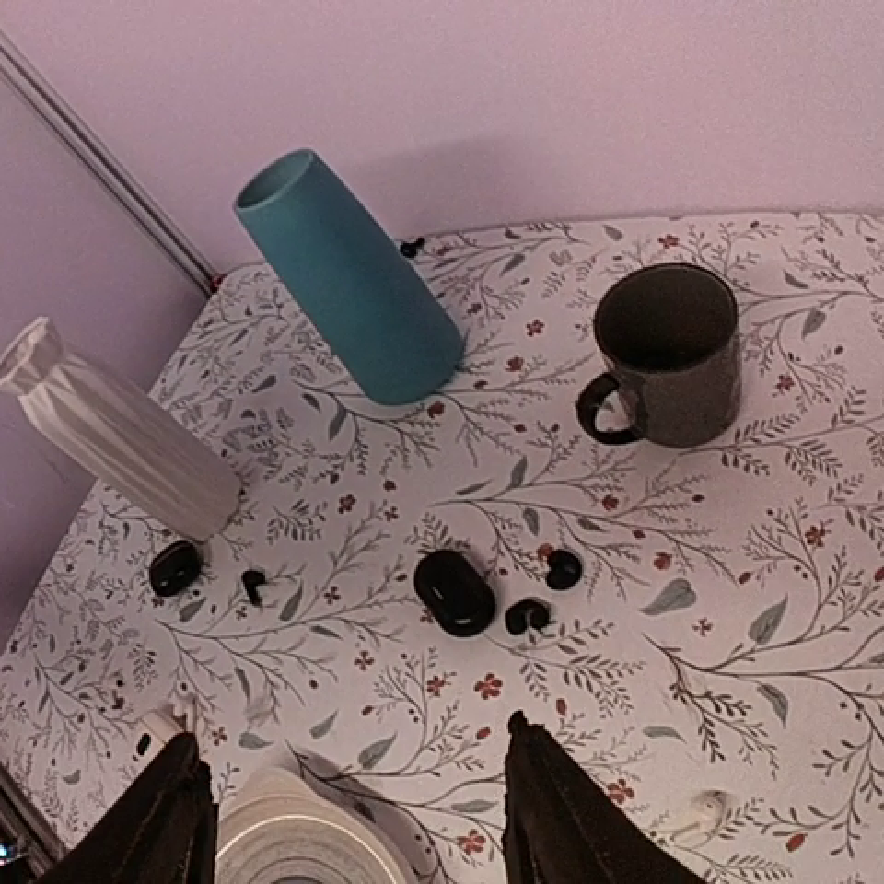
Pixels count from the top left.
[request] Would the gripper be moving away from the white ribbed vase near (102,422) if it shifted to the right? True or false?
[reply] True.
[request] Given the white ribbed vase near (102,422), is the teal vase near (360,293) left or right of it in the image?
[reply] Right.
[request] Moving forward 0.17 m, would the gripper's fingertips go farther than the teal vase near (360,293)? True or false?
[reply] False.
